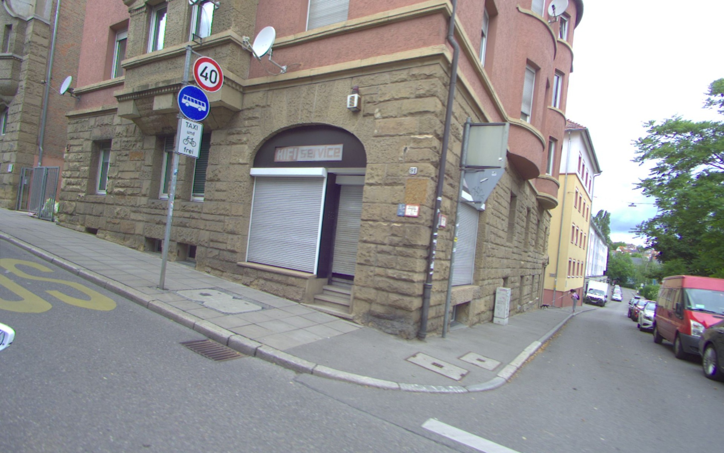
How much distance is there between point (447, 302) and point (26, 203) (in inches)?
737

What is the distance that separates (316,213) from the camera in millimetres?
7654

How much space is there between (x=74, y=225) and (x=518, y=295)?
16566mm

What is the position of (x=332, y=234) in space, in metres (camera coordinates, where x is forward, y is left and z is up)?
(7.80, 0.65, 0.03)

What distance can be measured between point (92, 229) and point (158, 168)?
4063 millimetres

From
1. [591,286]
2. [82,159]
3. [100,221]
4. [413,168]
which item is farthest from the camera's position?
[591,286]

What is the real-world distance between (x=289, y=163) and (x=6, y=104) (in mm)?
17672

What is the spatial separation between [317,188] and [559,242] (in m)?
28.4

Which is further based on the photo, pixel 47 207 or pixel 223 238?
pixel 47 207

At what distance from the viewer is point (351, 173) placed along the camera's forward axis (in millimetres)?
7343

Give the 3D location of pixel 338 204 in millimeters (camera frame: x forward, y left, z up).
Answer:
(7876, 532, 653)

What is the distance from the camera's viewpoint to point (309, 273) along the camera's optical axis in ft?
24.9

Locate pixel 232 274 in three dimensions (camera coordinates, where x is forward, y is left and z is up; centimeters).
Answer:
(855, 303, -83)

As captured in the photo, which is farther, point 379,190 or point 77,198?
point 77,198

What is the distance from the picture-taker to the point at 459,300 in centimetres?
826

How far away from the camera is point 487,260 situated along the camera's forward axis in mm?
10162

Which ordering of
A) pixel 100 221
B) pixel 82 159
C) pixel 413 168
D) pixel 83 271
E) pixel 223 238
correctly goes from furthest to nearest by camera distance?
pixel 82 159 → pixel 100 221 → pixel 223 238 → pixel 83 271 → pixel 413 168

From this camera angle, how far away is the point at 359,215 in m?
7.71

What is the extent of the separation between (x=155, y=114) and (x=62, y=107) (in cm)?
1083

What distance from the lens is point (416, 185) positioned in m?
6.33

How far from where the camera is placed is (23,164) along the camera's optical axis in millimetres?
16055

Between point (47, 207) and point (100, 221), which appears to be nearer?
point (100, 221)

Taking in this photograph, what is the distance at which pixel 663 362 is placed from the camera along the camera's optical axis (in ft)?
28.7
